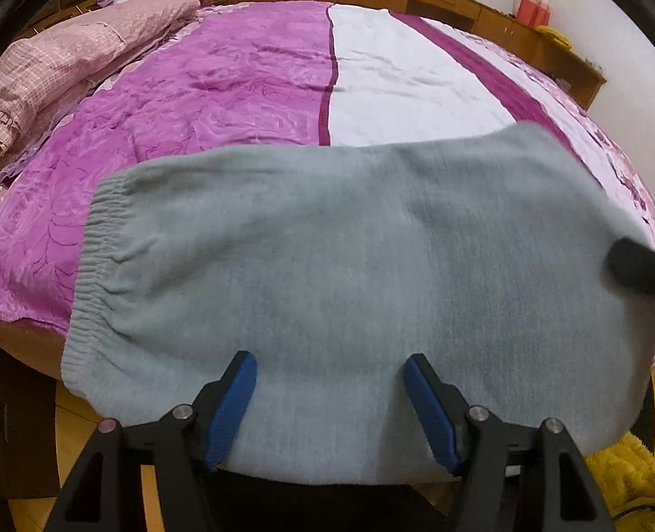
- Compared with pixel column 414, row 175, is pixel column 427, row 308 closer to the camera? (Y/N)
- Y
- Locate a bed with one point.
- column 232, row 89
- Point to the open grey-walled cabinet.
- not in the image
